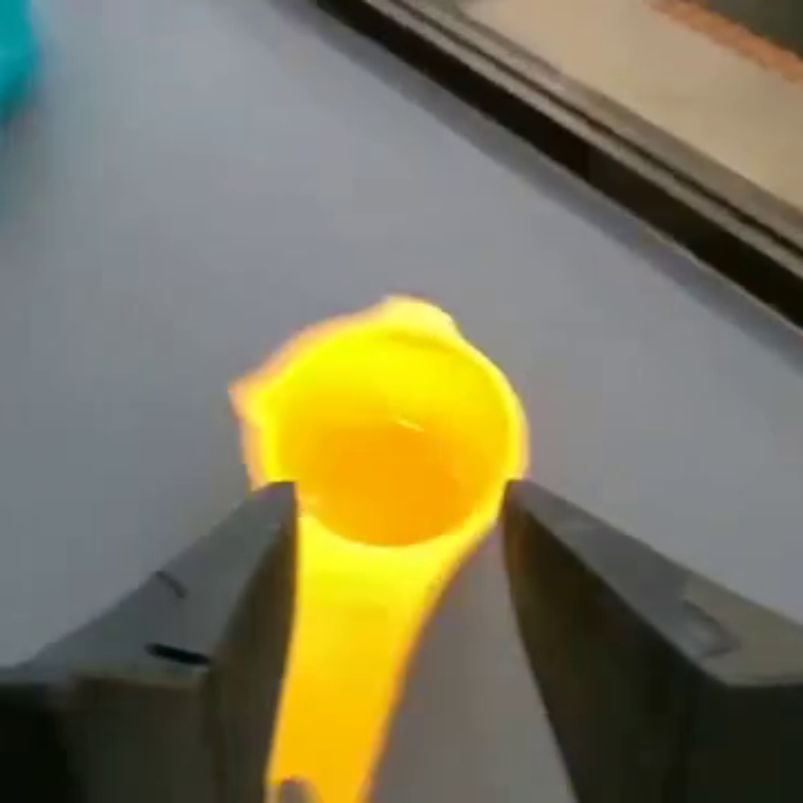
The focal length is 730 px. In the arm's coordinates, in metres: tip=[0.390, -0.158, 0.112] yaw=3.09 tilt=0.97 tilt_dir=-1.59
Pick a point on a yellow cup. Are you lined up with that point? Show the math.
Yellow cup: at (387, 465)
Where the gripper would land if lowered vertically: (409, 659)
Error right in the image ≈ -0.004 m
Error up in the image ≈ 0.065 m
Image right, in the arm's axes = (cos(yaw), sin(yaw)) = (cos(3.09), sin(3.09)) = (-0.999, 0.052)
Image up, in the arm's axes = (-sin(yaw), cos(yaw)) = (-0.052, -0.999)
Move = error right × image right + error up × image up = -0.004 × (-0.999, 0.052) + 0.065 × (-0.052, -0.999) = (0.001, -0.065) m
New position = tip + move = (0.390, -0.158) + (0.001, -0.065) = (0.391, -0.223) m
Distance to move = √(0.001² + (-0.065)²) = 0.065 m
Lined up (within 0.02 m)? 0.065 ≥ 0.02, so no
